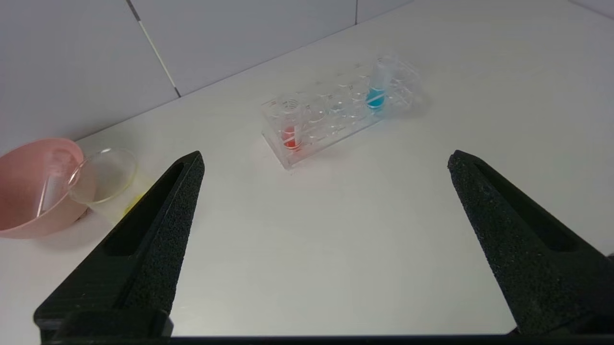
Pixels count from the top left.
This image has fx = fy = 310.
So how far away from us is the point at column 420, row 87 in this picture (cm)? No need to be exact.
It's about 55 centimetres away.
So how far away from us is the point at column 526, row 220 in this picture (cm)? No need to be exact.
It's about 8 centimetres away.
So how far away from us is the point at column 42, row 78 in this picture (cm)? No need to be exact.
It's about 45 centimetres away.
So how far away from us is the point at column 266, row 252 in this picture (cm)? No need to be exact.
It's about 41 centimetres away.
So how far away from us is the point at column 135, row 290 in this picture (cm)? No need to be exact.
It's about 7 centimetres away.
So how far away from us is the point at column 341, row 163 in this picture (cm)? No need to be exact.
It's about 48 centimetres away.
How far from the camera would you say the point at column 363, row 163 is (cm)? No need to be exact.
About 47 centimetres.
